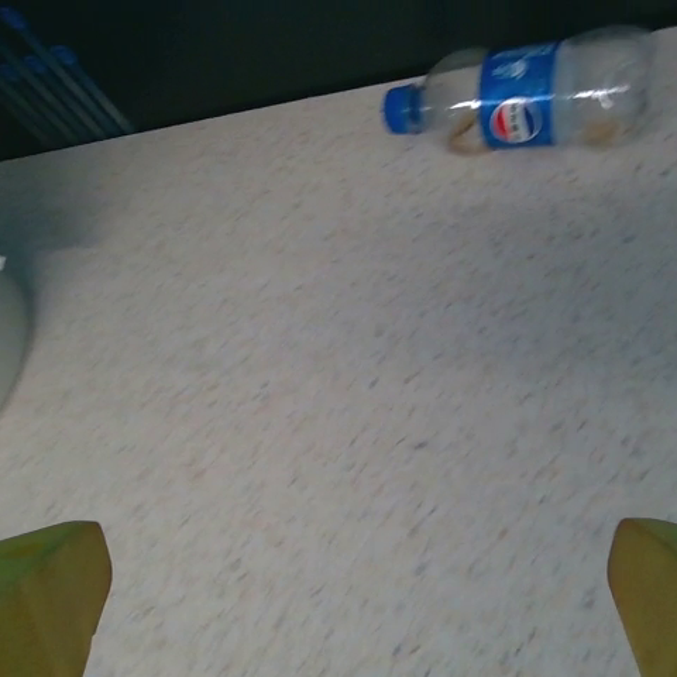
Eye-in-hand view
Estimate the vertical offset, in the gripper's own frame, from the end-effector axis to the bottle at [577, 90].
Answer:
That's 64 millimeters up, gripper frame.
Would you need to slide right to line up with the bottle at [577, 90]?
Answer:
Yep.
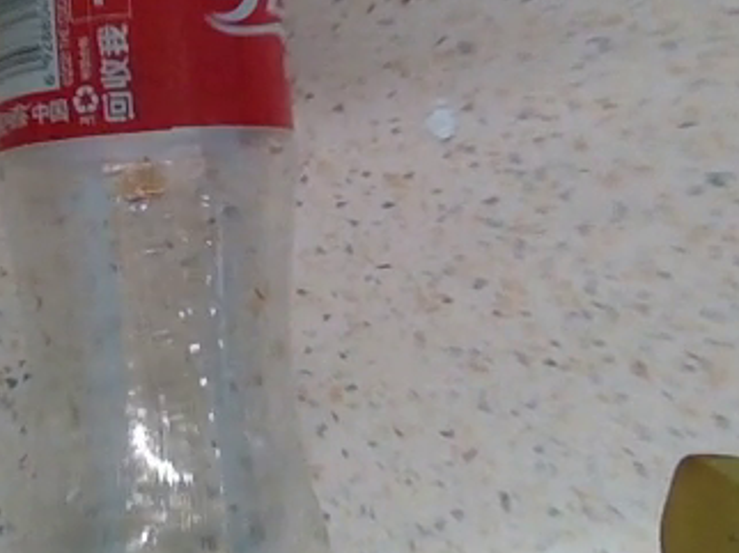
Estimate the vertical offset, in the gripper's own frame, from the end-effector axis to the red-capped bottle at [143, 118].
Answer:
That's 10 millimeters up, gripper frame.
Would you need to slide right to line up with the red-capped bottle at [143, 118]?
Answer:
Nope.
